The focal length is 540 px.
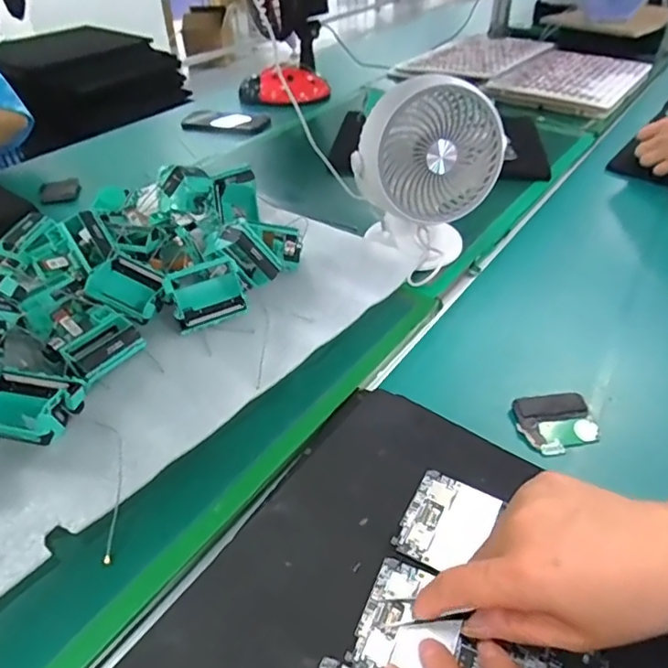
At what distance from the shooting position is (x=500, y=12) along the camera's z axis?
5.311 ft

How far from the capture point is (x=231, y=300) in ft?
1.775

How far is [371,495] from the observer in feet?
1.251

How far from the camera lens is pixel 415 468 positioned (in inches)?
15.61

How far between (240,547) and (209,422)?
0.402 feet

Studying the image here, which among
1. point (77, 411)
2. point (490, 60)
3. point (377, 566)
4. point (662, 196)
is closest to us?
point (377, 566)

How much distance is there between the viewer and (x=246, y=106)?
115.3cm

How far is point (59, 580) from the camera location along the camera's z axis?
0.352 meters

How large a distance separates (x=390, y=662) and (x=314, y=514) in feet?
0.344

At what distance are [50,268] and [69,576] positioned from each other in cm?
33.0

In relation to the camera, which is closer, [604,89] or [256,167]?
[256,167]

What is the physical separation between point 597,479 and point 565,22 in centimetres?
151.3

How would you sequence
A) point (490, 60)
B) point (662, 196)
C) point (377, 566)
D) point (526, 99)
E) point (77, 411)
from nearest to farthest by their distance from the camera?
point (377, 566) → point (77, 411) → point (662, 196) → point (526, 99) → point (490, 60)

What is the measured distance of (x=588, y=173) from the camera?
2.810ft

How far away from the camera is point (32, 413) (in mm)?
439

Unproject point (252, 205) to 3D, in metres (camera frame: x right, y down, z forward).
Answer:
(-0.105, -0.164, 0.695)

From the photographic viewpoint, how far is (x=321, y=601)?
0.327 m

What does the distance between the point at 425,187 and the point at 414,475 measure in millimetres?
305

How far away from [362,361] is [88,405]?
24.4cm

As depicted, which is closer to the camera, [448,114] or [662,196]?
[448,114]

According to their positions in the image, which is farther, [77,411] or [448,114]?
[448,114]

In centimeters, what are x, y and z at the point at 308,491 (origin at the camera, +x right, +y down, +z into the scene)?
(-1.8, 11.2, 38.8)

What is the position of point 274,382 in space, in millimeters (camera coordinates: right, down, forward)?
(-53, 43, 479)
